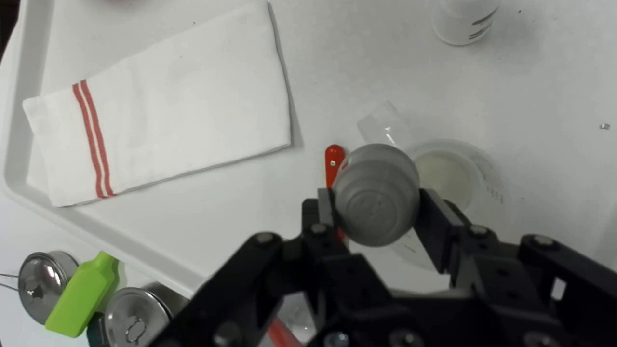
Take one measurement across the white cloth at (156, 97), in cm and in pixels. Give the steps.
Actual size ≈ 14.1 cm
Endpoints: (144, 51), (178, 174)
Apparent size = √((178 - 144)² + (174 - 51)²) = 128 px
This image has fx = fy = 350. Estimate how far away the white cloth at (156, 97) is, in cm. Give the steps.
Distance = focal length × actual size / apparent size = 350 × 14.1 / 128 = 38.6 cm
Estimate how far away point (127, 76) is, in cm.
39.9
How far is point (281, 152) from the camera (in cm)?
34.8
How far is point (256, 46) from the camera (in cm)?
34.2
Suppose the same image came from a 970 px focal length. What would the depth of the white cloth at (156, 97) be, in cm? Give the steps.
Distance = focal length × actual size / apparent size = 970 × 14.1 / 128 = 106.9 cm
